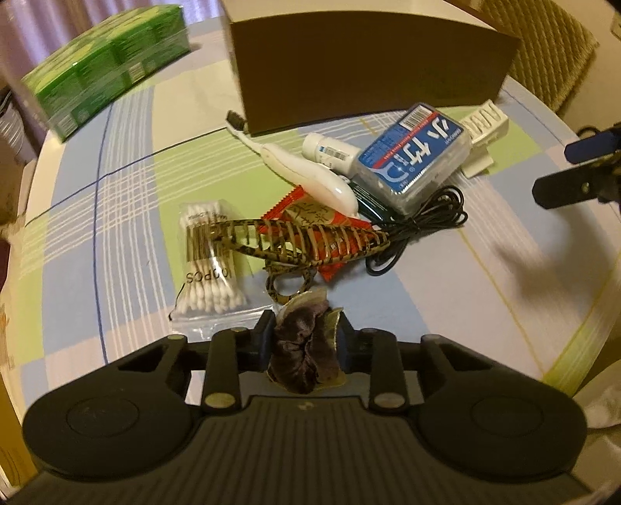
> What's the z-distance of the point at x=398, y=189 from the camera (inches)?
7.4 in
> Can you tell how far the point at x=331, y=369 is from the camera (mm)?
133 mm
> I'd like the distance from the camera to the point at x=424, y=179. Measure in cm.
18.8 cm
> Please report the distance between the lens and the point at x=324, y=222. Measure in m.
0.179 m
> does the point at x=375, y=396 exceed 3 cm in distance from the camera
yes
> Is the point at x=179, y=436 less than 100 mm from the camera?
yes
